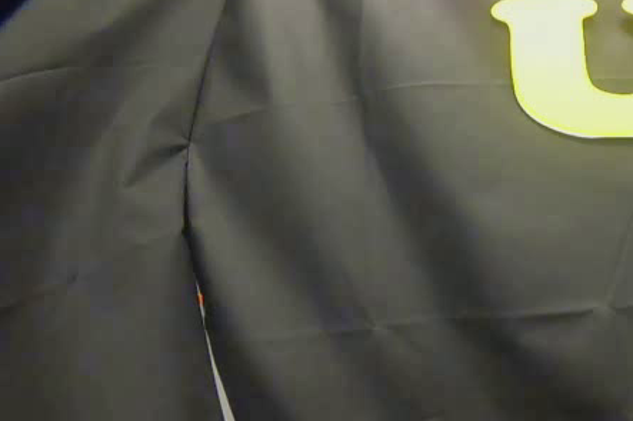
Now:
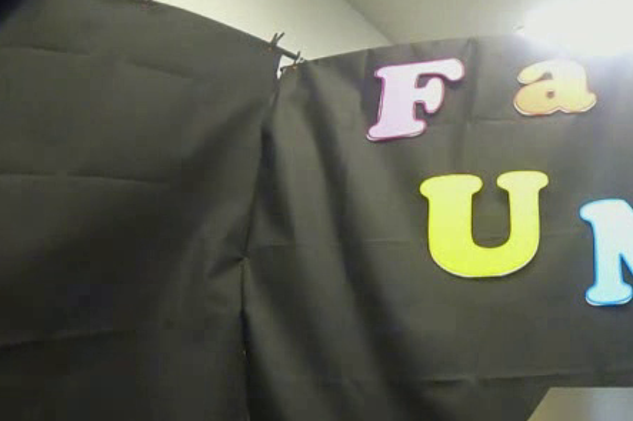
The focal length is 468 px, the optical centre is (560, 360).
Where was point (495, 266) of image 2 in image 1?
[632, 122]
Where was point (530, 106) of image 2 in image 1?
out of view
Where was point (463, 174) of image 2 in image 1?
out of view
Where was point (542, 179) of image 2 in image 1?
out of view
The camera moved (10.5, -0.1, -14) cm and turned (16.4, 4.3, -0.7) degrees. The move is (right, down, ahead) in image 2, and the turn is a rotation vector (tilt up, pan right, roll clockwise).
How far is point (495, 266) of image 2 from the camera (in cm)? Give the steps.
Same point in image 1: (632, 122)
Lens distortion: too large to triangulate
Depth ≈ 50.0 cm
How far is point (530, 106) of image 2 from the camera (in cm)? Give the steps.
Same point in image 1: out of view, so can't triangulate
Depth ≈ 48.5 cm
